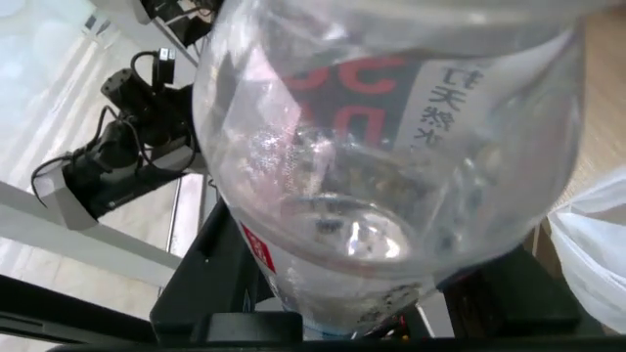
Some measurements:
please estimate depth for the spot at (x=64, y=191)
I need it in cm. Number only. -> 56.2
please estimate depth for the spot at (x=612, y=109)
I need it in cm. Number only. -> 48.6
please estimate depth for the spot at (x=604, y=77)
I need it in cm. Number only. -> 51.7
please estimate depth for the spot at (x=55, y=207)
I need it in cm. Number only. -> 57.0
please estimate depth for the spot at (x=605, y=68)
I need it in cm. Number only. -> 52.3
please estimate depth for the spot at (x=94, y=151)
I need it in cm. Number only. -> 53.9
